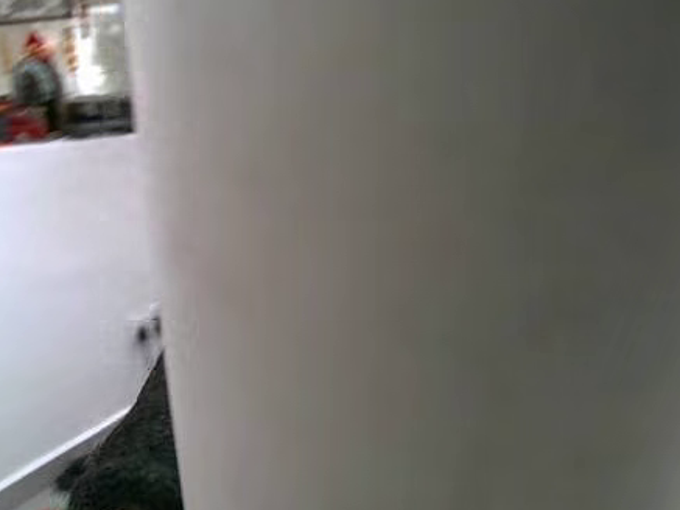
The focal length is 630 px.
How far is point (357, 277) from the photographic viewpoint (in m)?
0.050

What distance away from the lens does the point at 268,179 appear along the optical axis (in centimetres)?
5.1

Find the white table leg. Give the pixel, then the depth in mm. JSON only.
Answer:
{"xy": [455, 297], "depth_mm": 49}

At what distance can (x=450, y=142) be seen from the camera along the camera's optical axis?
0.154 feet

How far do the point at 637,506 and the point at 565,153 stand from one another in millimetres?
35

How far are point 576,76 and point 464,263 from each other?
0.049 ft

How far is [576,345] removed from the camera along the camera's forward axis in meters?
0.051

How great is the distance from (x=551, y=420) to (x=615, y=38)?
0.030m

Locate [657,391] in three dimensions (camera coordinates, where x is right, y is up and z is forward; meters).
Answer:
(0.026, -0.011, 0.053)

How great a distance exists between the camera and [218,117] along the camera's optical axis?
51mm

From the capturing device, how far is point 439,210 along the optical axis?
4.8 centimetres

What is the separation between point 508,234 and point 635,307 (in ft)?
0.039

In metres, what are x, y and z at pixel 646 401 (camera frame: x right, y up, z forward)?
(0.025, -0.012, 0.053)

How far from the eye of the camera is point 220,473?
0.202 feet

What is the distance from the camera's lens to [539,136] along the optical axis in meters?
0.046
